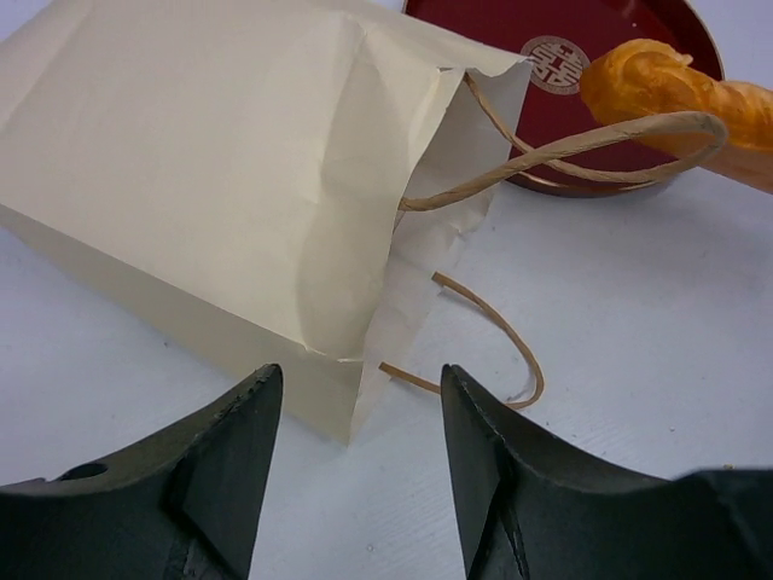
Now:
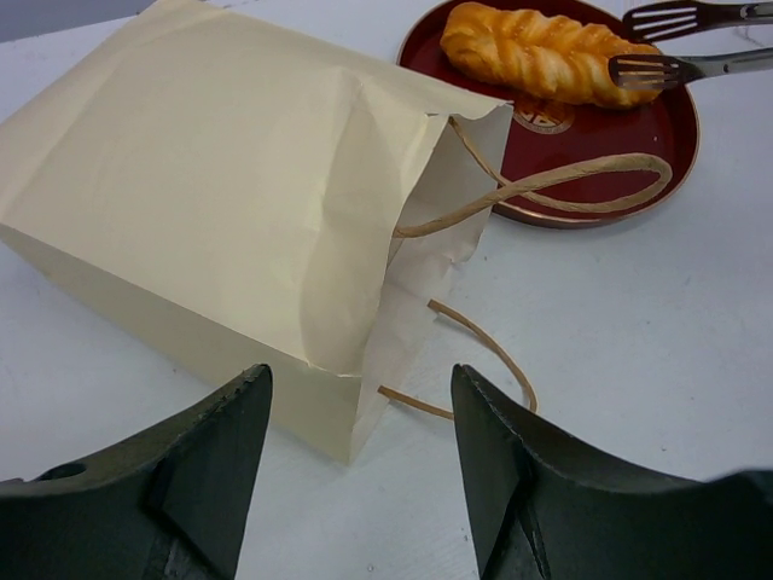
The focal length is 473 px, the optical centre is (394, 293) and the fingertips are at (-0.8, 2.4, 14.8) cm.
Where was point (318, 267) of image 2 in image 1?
[316, 242]
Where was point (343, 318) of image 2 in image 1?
[344, 300]
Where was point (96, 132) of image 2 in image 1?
[68, 83]
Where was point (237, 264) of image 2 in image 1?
[227, 237]
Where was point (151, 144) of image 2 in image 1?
[129, 98]
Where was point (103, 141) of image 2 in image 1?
[76, 95]
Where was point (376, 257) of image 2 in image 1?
[380, 234]
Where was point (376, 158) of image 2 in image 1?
[381, 119]
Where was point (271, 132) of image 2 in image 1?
[262, 87]
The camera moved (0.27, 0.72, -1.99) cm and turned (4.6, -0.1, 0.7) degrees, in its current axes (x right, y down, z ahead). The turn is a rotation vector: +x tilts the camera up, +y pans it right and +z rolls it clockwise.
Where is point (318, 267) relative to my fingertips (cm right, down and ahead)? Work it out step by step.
In image 1: (316, 242)
Lens distortion: small
Without the rotation = (316, 242) rotated by (-4.6, 0.1, -0.7) degrees = (317, 281)
Shift in y = 281 - 267 = 14 px
Pixels from centre = 281 - 293 = -12 px
Depth = (focal length * move down - pixels from centre * move ahead) / shift = (473 * 0.72 - (-12) * (-1.99)) / 14 = (340.56 - 23.88) / 14 = 316.68 / 14 = 22.6 cm
Right of the camera = (x - centre x) * depth / focal length = (318 - 394) * 22.6 / 473 = -3.6 cm
Down from the camera = (y - centre y) * depth / focal length = (267 - 293) * 22.6 / 473 = -1.2 cm
Offset = (right, down, depth) - fingertips = (-3.6, -1.2, 22.6) - (-0.8, 2.4, 14.8) = (-2.8, -3.6, 7.8) cm
Between the fingers? no
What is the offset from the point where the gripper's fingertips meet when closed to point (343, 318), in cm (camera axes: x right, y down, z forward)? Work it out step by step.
In image 1: (344, 300)
Lens distortion: small
Without the rotation = (344, 300) rotated by (-4.6, 0.1, -0.7) degrees = (345, 339)
Shift in y = 339 - 318 = 21 px
Pixels from centre = 339 - 293 = 46 px
Depth = (focal length * move down - pixels from centre * move ahead) / shift = (473 * 0.72 - 46 * (-1.99)) / 21 = (340.56 - (-91.54)) / 21 = 432.1 / 21 = 20.6 cm
Right of the camera = (x - centre x) * depth / focal length = (343 - 394) * 20.6 / 473 = -2.2 cm
Down from the camera = (y - centre y) * depth / focal length = (318 - 293) * 20.6 / 473 = 1.1 cm
Offset = (right, down, depth) - fingertips = (-2.2, 1.1, 20.6) - (-0.8, 2.4, 14.8) = (-1.4, -1.3, 5.8) cm
Between the fingers? no
